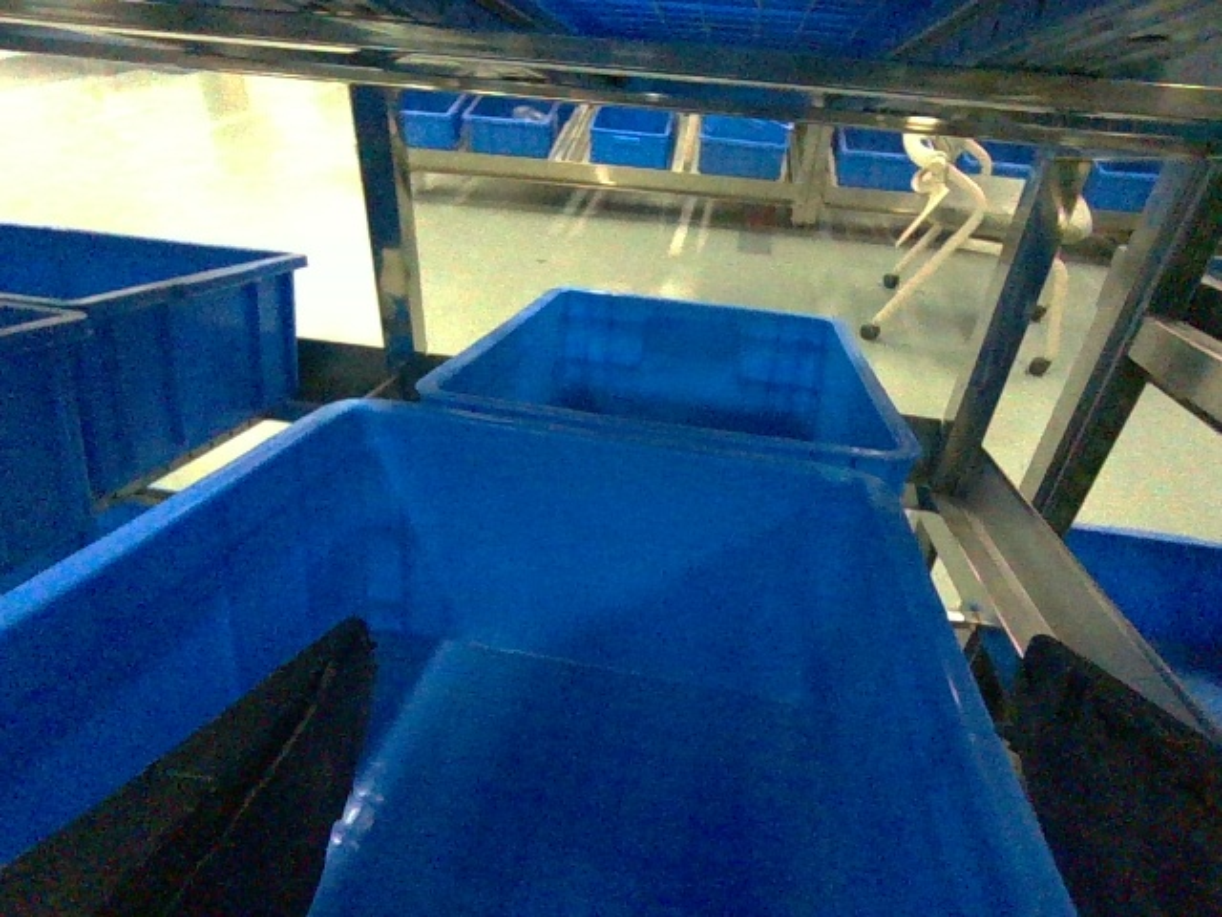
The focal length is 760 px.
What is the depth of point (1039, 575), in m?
0.67
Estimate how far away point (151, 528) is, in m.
0.30
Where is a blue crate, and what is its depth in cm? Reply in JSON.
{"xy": [188, 354], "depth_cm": 73.6}
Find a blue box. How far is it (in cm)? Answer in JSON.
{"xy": [711, 377], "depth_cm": 87.0}
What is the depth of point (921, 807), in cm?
25.6
